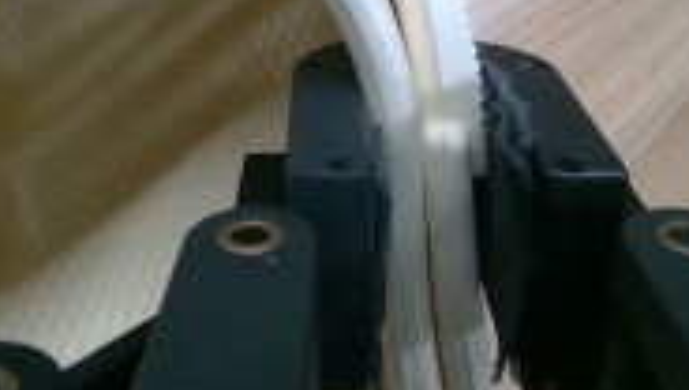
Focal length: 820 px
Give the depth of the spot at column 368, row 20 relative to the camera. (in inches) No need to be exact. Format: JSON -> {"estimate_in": 4}
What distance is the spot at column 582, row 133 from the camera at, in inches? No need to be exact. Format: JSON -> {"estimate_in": 3}
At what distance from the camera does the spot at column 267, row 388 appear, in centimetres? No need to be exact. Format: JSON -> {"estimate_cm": 6}
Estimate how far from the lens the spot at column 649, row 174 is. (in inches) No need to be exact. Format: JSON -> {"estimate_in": 9}
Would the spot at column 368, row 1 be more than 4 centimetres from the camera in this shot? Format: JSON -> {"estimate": true}
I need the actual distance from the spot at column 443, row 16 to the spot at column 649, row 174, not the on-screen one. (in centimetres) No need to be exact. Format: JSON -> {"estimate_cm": 15}
